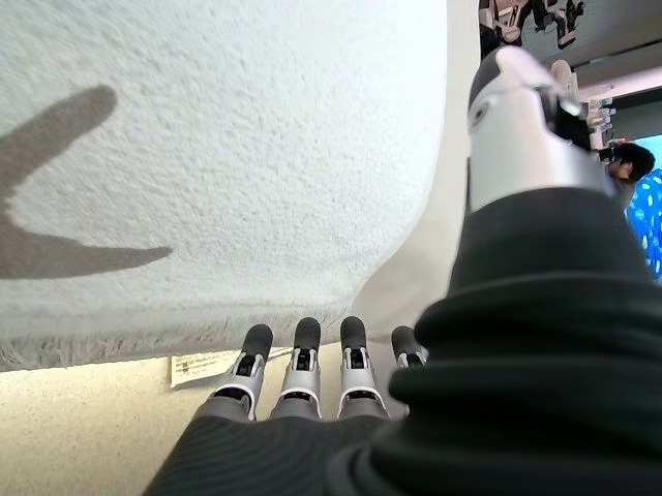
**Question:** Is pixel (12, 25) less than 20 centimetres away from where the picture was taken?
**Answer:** Yep

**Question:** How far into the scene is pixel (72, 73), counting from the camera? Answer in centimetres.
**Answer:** Approx. 13.3 centimetres

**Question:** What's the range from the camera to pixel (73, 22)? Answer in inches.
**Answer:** Approx. 5.0 inches

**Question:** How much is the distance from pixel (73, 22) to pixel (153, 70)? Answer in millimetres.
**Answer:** Approx. 32 millimetres

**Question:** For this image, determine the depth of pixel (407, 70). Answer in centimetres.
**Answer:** Approx. 27.4 centimetres

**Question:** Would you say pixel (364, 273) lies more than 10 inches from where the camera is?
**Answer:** Yep

